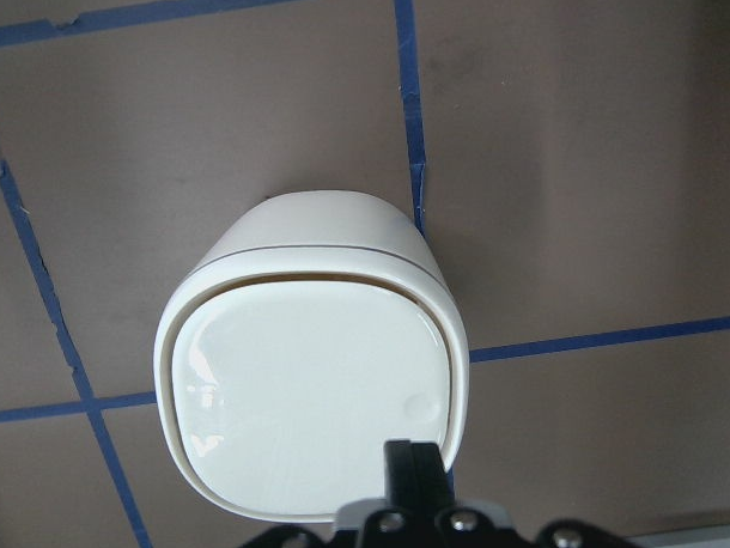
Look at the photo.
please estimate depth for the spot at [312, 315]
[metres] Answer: roughly 0.212 metres
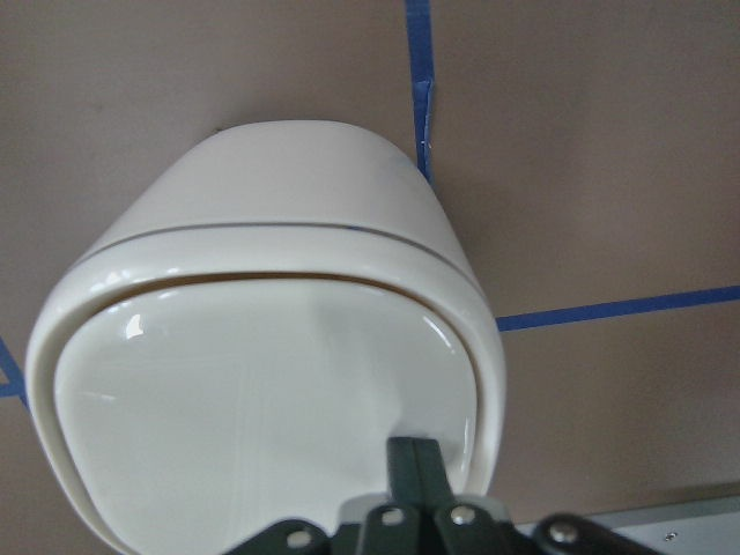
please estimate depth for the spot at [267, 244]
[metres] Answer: roughly 0.117 metres
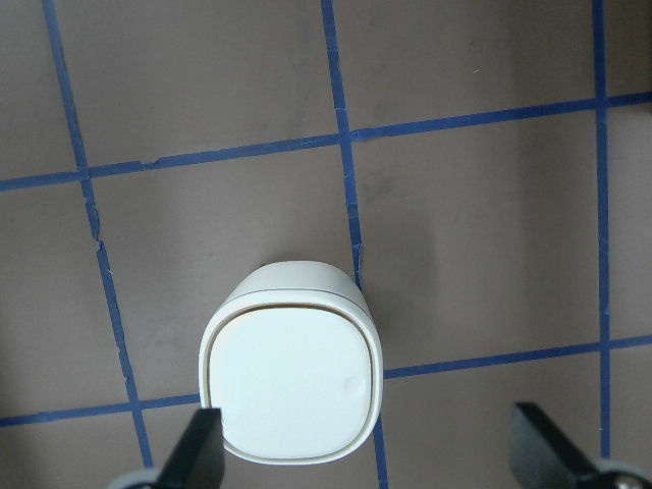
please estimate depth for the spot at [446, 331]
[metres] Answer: roughly 0.470 metres
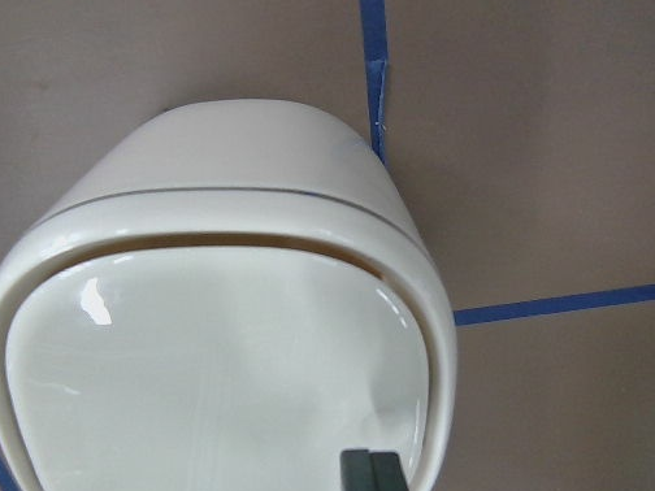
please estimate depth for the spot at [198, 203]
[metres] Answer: roughly 0.137 metres
